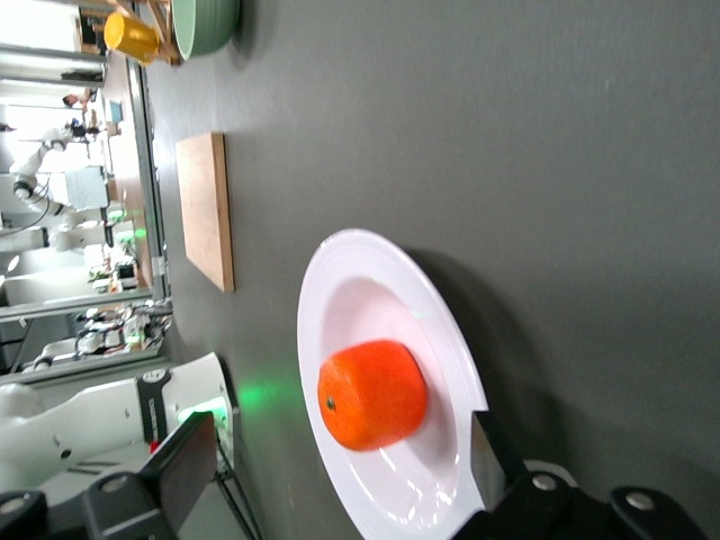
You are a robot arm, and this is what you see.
- the orange span across: 2.7 in
- depth of the orange: 9.8 in
